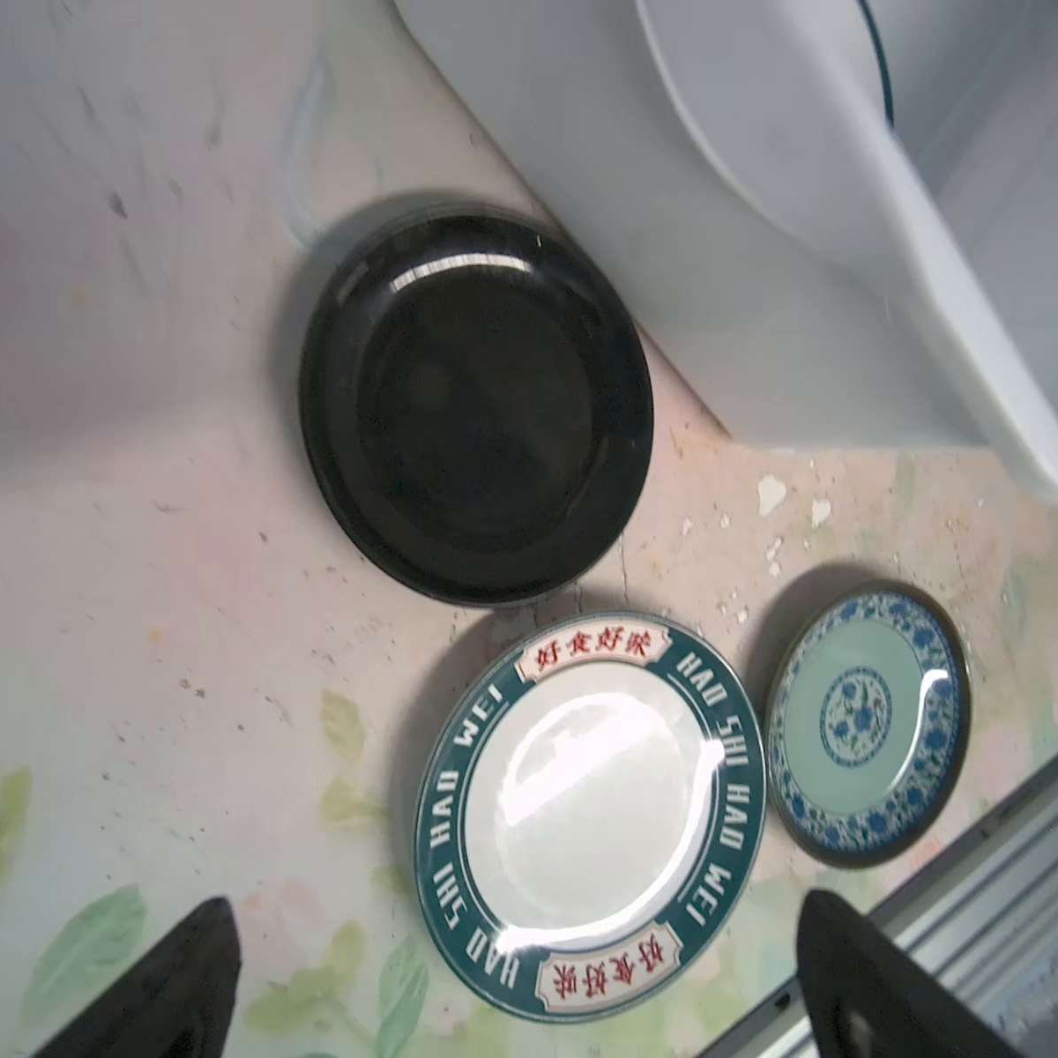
Does the black plate at (475, 368) measure wider than 70 mm?
Yes.
Vertical direction only, in the image: which way is the black plate at (475, 368) from the cream plate at (592, 806), up or down?
Up.
Vertically in the frame, which direction is the lettered-rim plate at (546, 982) from the cream plate at (592, 806): down or up?
Down.
